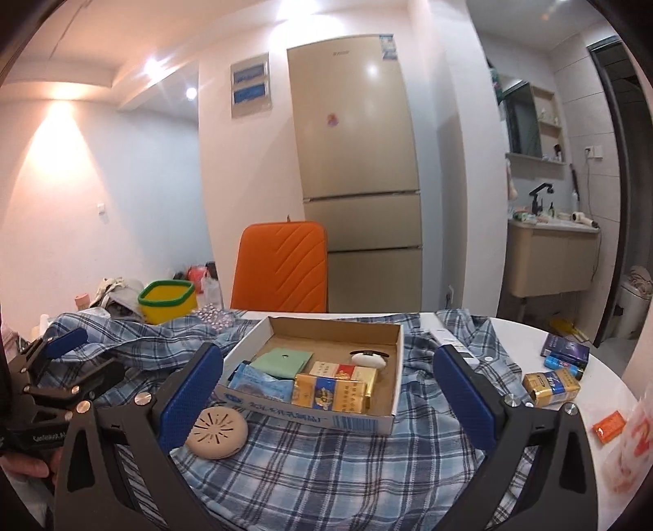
What depth does the camera see the spot at (129, 342) at, in feet? Roughly is fine.
1 foot
is the spot at (258, 127) behind the spot at (365, 377) depth-wise
Yep
Need the closer of the spot at (420, 90) and the spot at (511, 346) to the camera.
The spot at (511, 346)
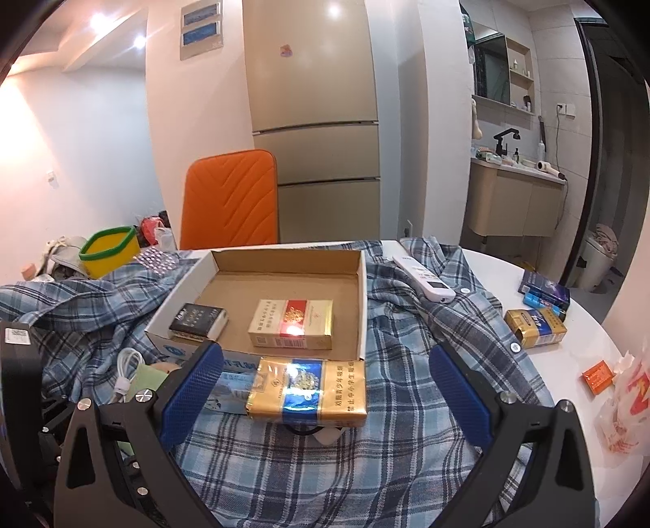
What depth does the camera see the spot at (274, 204) at, in feet? Roughly is fine.
2 feet
is the orange chair seen at (229, 199) behind the white remote seen at (424, 278) depth-wise
Yep
Need the closer of the spot at (425, 177) and the spot at (317, 352) to the camera.
The spot at (317, 352)
